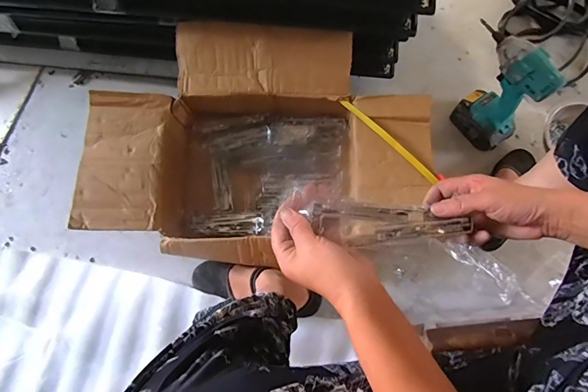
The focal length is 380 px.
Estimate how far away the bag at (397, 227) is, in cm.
41.9
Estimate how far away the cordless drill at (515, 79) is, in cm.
76.8
